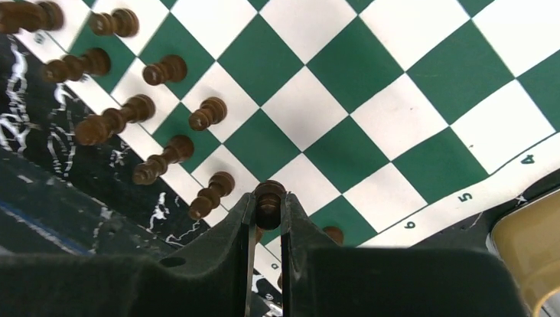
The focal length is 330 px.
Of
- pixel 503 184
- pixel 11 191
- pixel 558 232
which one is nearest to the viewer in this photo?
pixel 558 232

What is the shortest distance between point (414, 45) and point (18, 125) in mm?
284

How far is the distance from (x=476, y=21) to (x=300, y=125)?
10.2cm

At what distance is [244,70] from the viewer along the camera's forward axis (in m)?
0.19

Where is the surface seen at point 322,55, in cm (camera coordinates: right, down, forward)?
(2.3, -5.5, 17.7)

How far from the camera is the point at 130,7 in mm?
192

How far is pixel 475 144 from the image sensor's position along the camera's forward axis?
0.573 feet

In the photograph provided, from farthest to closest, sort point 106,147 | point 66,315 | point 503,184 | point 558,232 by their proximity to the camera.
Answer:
point 106,147 > point 503,184 > point 558,232 > point 66,315

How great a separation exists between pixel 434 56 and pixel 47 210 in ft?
1.06

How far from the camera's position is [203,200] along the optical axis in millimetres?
197

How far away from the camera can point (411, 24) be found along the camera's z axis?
160mm

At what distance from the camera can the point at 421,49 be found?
0.16 m

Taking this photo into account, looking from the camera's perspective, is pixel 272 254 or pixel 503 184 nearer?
pixel 503 184

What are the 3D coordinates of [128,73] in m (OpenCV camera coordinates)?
(-0.096, -0.053, 0.211)

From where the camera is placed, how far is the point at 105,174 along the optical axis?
9.99 inches

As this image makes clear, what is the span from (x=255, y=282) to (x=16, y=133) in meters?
0.22

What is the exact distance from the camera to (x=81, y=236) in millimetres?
294

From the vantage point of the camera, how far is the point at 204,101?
0.20m

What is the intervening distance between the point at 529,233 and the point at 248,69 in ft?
0.57

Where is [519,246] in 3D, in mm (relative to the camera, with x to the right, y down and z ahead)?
(124, 45, 167)

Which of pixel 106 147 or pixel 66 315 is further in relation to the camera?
pixel 106 147

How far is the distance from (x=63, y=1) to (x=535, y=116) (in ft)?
0.89

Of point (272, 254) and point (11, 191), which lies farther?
point (11, 191)
